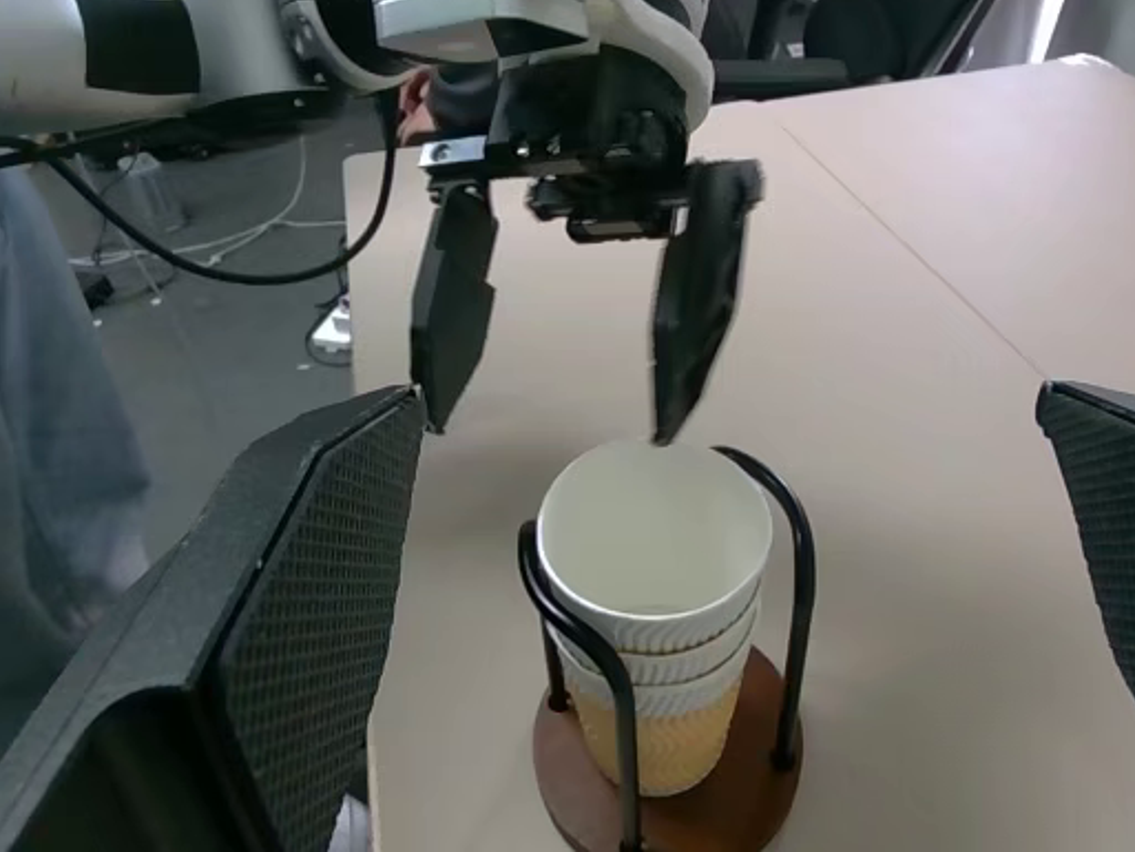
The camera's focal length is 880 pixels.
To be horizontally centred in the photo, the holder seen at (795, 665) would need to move left.
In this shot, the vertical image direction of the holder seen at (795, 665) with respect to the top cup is down.
